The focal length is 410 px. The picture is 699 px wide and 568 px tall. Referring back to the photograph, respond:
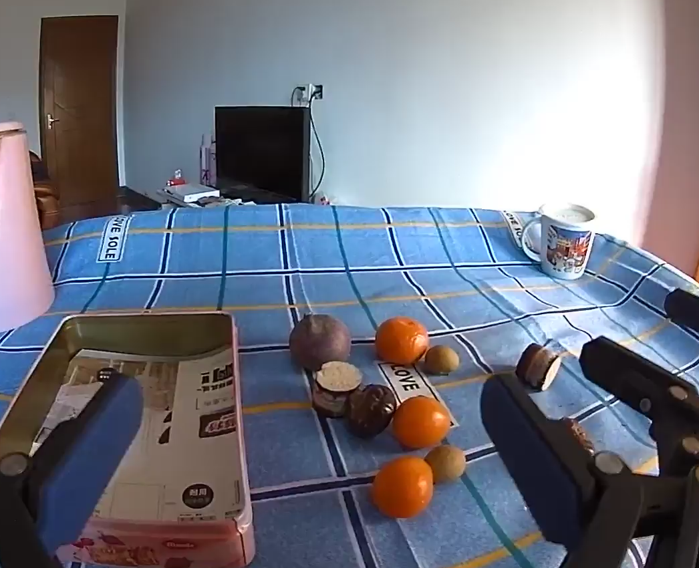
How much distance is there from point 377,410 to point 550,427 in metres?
0.185

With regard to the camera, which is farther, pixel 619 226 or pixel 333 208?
pixel 619 226

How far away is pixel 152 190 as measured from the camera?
3469mm

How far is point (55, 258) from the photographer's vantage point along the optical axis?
44.8 centimetres

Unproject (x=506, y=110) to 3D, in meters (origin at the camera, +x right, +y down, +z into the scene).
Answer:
(0.551, -0.579, 1.236)

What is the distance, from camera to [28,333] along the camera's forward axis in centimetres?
32.2

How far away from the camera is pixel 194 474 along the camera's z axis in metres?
0.220

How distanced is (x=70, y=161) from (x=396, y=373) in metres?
4.440

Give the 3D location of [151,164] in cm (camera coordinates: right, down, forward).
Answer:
(-182.1, -110.3, 334.5)

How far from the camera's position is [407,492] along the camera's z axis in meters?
0.201

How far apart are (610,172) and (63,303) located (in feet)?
4.526

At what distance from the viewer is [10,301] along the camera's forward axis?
31.9cm

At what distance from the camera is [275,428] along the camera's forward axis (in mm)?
270

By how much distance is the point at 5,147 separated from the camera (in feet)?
0.908

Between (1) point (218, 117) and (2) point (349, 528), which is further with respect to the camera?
(1) point (218, 117)

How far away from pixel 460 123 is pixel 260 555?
147.0 centimetres

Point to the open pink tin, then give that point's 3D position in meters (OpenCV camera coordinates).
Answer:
(160,403), at (-0.139, 0.092, 0.273)

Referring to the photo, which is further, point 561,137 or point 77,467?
point 561,137
